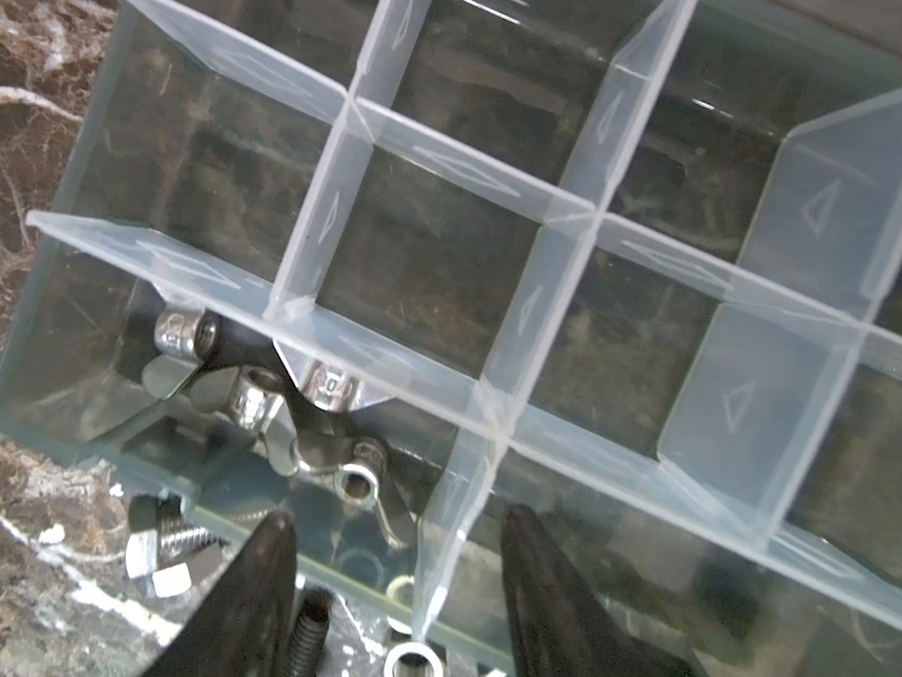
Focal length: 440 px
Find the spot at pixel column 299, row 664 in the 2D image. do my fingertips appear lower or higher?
In the 2D image, the fingertips appear higher than the spot at pixel column 299, row 664.

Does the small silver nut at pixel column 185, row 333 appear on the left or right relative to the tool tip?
left

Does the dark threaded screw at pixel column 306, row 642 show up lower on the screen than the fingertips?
Yes.

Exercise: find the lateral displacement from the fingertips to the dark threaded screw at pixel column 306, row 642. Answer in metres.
For the dark threaded screw at pixel column 306, row 642: 0.035 metres to the left.

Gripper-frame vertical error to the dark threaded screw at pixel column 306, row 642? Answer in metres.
The up/down offset of the dark threaded screw at pixel column 306, row 642 from the tool axis, in the gripper frame, is 0.109 metres down.

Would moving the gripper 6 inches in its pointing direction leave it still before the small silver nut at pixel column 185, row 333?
No

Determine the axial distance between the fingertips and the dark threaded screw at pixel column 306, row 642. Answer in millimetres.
The dark threaded screw at pixel column 306, row 642: 34 millimetres.

